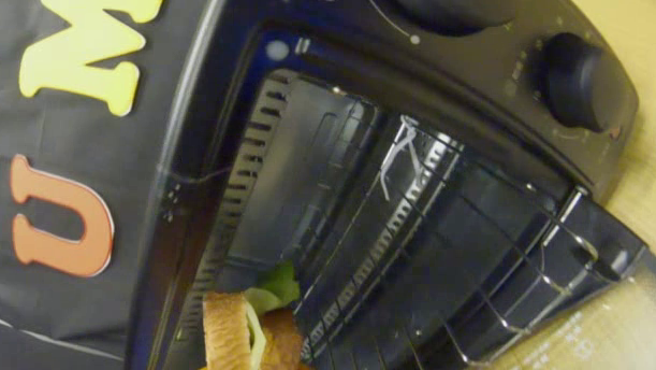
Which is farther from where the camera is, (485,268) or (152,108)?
(152,108)

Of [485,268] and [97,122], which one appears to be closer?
[485,268]

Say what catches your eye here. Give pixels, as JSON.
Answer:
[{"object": "black toaster oven", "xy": [413, 191]}, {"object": "wire rack", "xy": [466, 267]}]

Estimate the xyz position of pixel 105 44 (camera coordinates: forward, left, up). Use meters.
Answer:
(0.497, 0.373, 0.315)

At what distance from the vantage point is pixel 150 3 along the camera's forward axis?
0.478m

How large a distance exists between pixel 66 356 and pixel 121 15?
3.176 feet

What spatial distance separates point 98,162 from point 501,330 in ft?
2.284

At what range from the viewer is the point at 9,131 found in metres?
0.516

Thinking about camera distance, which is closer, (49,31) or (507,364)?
(507,364)

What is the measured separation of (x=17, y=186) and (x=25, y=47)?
1.199ft

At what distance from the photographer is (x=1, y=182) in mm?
545

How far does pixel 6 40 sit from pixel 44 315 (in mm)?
839

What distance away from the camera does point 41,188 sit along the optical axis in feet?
1.875

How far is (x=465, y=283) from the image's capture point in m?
0.221

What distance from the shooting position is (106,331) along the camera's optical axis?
0.709 meters

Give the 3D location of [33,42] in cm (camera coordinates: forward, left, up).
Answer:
(46.4, 54.7, 37.2)

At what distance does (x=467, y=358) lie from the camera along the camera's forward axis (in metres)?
0.191

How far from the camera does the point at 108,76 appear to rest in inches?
20.55
